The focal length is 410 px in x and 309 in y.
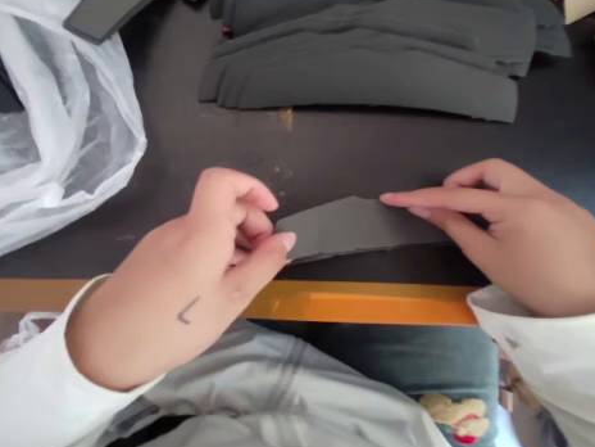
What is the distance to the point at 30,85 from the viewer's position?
25.4cm

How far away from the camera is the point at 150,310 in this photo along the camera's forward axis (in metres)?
0.164

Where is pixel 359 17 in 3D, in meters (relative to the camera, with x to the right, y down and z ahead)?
(0.044, -0.192, 0.274)

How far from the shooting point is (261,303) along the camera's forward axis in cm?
28.1

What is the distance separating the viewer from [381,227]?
0.289m

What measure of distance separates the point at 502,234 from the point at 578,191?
0.114 m

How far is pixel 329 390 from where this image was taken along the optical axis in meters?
0.351

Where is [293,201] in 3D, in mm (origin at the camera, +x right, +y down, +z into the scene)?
(-4, -22, 301)

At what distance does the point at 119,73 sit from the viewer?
0.919 ft

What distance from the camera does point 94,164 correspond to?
282 mm

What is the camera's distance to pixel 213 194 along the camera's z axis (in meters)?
0.190

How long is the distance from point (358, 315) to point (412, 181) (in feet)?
0.423

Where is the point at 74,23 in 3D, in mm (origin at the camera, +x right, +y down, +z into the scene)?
(-165, -196, 260)

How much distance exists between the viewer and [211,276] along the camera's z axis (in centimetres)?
18.0
